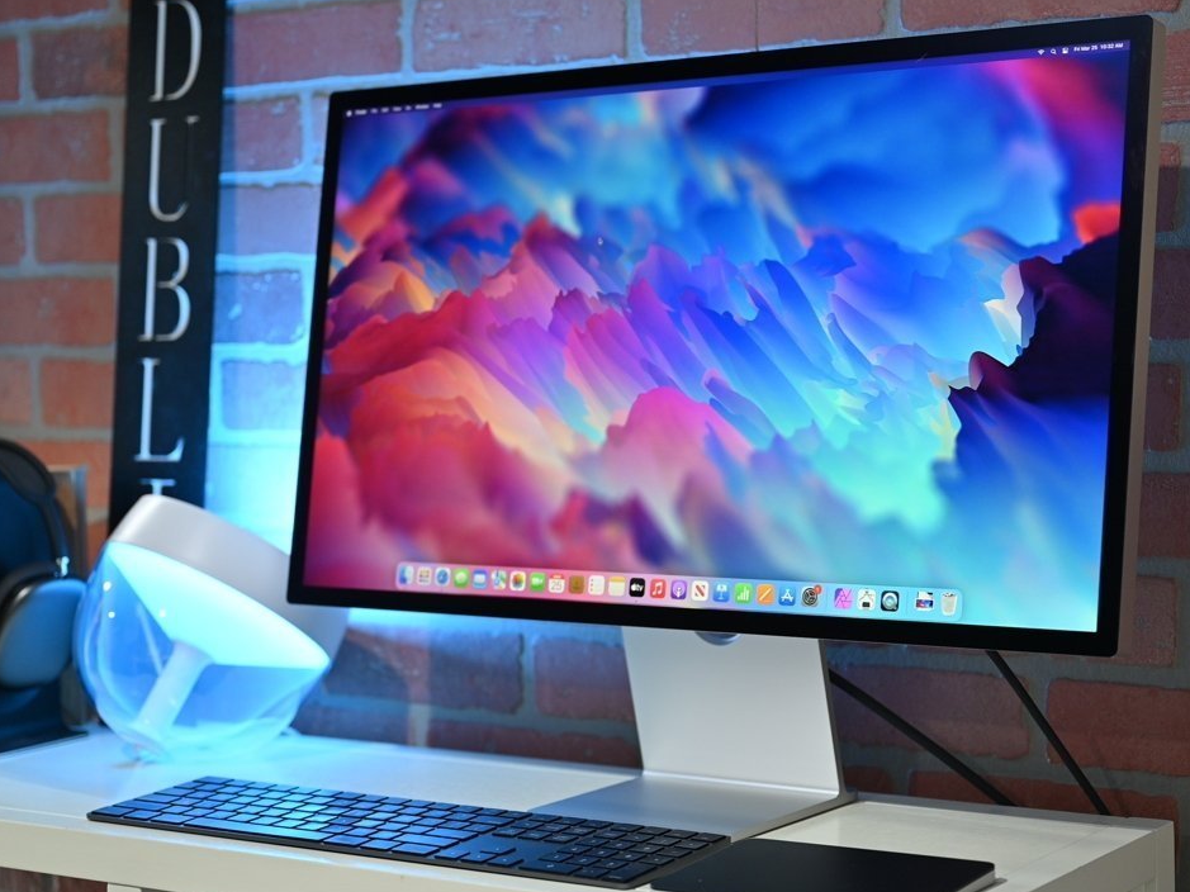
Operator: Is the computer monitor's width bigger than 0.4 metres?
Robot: Yes
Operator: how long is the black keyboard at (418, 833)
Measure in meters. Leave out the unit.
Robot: 0.37
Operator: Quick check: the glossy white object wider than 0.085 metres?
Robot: Yes
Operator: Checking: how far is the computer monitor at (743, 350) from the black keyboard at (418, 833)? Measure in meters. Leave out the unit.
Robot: 0.36
